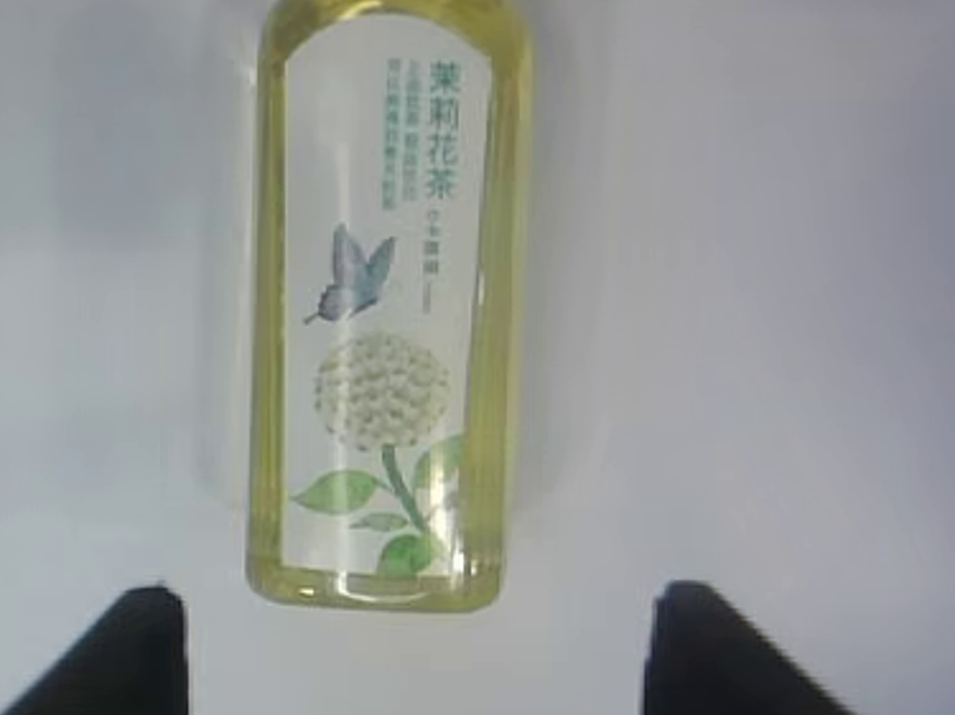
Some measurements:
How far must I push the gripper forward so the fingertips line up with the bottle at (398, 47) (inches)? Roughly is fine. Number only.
6
